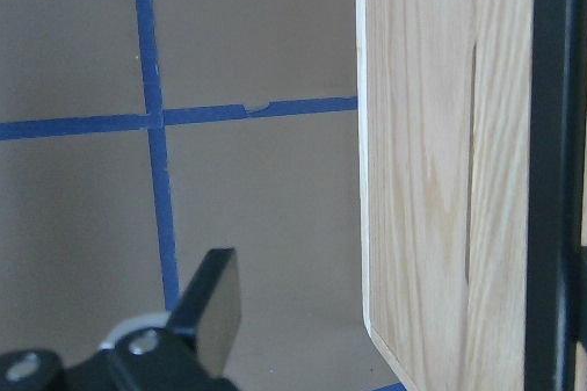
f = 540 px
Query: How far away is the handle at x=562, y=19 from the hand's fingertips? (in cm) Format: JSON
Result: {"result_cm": 8.0}
